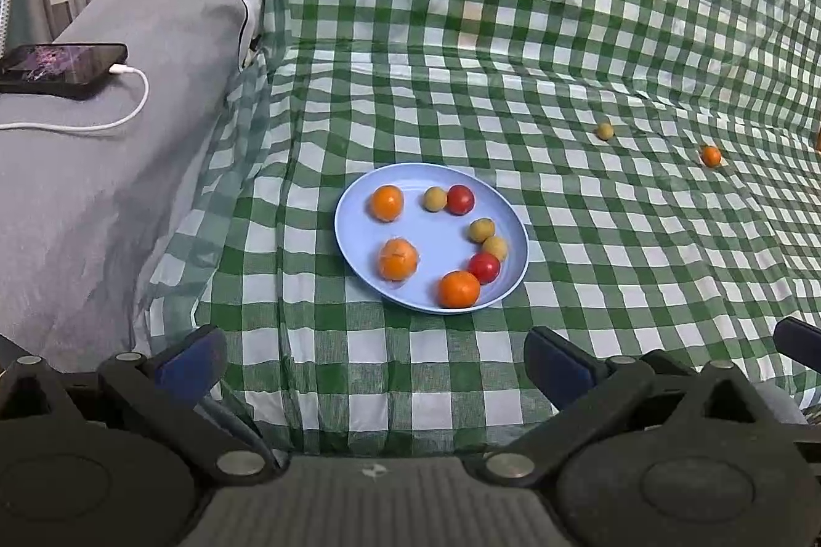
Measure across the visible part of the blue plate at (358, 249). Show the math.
Physical size ≈ 19.6 cm
Edges: (335, 215), (528, 263)
Apparent size = √((528 − 335)² + (263 − 215)²) = 199 px
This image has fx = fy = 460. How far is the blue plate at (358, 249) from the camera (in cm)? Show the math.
Depth = focal length × physical size ÷ apparent size = 460 × 19.6 ÷ 199 = 45.3 cm
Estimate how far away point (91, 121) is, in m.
0.306
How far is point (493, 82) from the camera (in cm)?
69.5
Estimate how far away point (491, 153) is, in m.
0.581
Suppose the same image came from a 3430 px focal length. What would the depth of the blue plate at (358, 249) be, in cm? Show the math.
Depth = focal length × physical size ÷ apparent size = 3430 × 19.6 ÷ 199 = 337.8 cm
